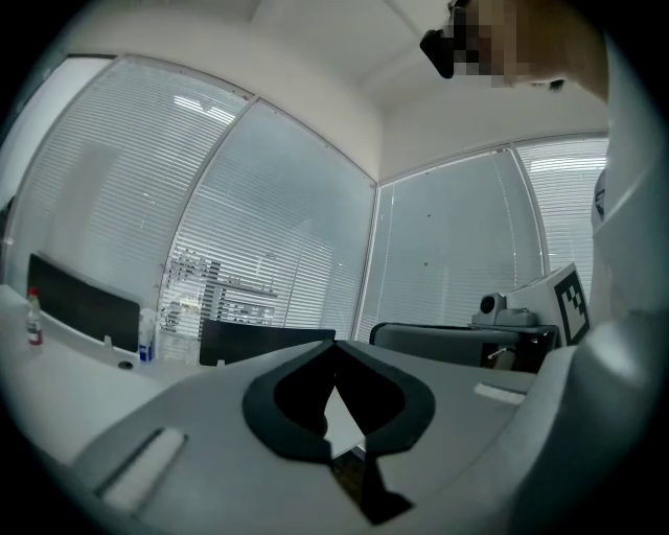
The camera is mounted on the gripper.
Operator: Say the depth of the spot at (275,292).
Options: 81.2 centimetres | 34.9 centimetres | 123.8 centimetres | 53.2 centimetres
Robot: 81.2 centimetres
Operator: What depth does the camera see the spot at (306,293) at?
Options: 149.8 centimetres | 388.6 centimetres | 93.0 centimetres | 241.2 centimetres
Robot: 93.0 centimetres
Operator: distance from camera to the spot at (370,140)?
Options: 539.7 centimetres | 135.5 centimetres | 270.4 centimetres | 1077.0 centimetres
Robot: 135.5 centimetres
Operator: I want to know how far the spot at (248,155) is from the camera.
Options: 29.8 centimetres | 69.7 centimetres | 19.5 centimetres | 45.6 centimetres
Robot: 69.7 centimetres
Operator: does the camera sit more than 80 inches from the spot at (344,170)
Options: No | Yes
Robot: No
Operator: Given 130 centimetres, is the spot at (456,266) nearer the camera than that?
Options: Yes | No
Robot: Yes
